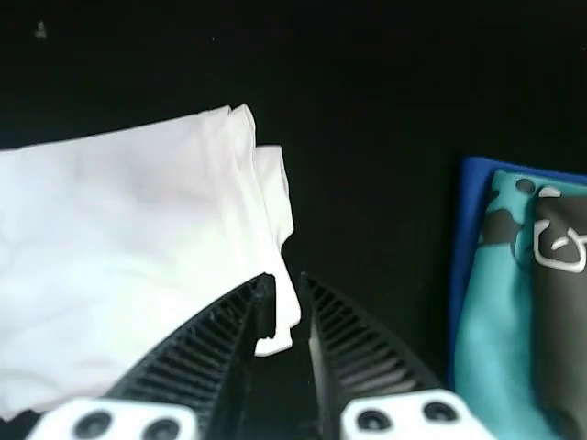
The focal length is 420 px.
i need the depth for the spot at (483, 130)
A: 87cm
B: 59cm
C: 40cm
D: 27cm

D

I need to know which of the spot at (123, 259) and the spot at (492, 381) is farther from the camera.
A: the spot at (123, 259)
B: the spot at (492, 381)

A

I want to know how far the white shirt seen at (119, 247) is from the camera.
A: 26cm
B: 130cm
C: 45cm
D: 76cm

A

The spot at (116, 188): less than 20cm from camera?
A: Yes
B: No

B

